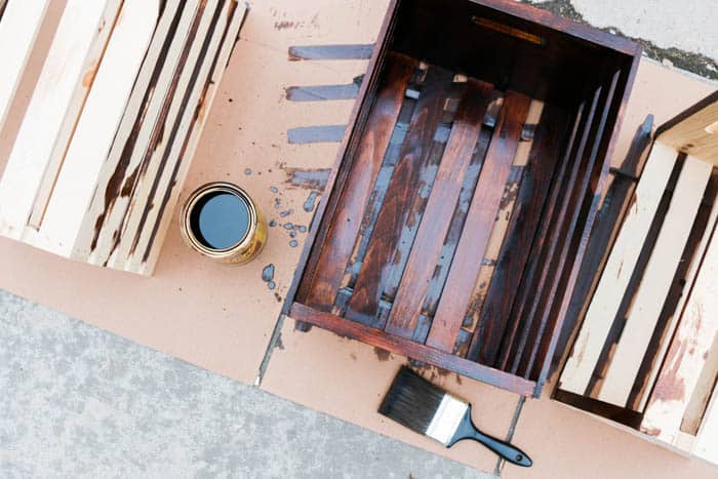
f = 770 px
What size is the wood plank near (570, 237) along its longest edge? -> ~40.1 centimeters
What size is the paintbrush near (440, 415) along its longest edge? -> ~24.5 centimeters
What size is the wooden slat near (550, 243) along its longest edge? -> ~39.9 centimeters
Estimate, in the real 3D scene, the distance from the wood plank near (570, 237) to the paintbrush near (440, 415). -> ~36.2 centimeters
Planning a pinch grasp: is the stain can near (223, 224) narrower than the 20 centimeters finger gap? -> yes
